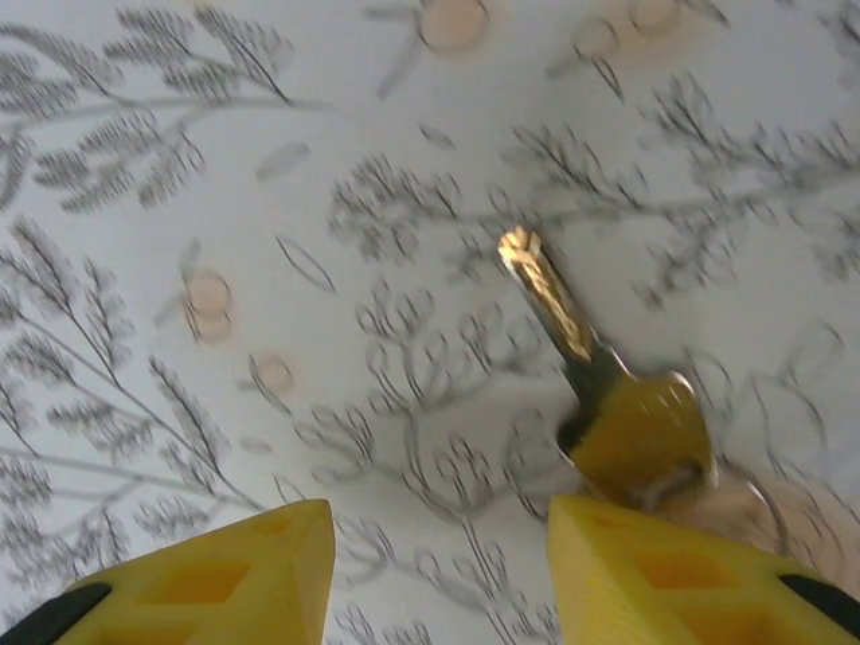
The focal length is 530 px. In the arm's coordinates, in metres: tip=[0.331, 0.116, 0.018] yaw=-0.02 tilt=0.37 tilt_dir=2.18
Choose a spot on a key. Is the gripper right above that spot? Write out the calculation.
Key: at (598, 390)
Where the gripper would land: (447, 504)
Offset right in the image ≈ 0.027 m
Offset up in the image ≈ 0.025 m
Image right, in the arm's axes = (cos(yaw), sin(yaw)) = (cos(-0.02), sin(-0.02)) = (1.000, -0.020)
Image up, in the arm's axes = (-sin(yaw), cos(yaw)) = (0.020, 1.000)
Move = offset right × image right + offset up × image up = 0.027 × (1.000, -0.020) + 0.025 × (0.020, 1.000) = (0.028, 0.024) m
Target = tip + move = (0.331, 0.116) + (0.028, 0.024) = (0.359, 0.140) m
Length of the move = √(0.028² + 0.024²) = 0.037 m
Lined up (within 0.02 m)? 0.037 ≥ 0.02, so no
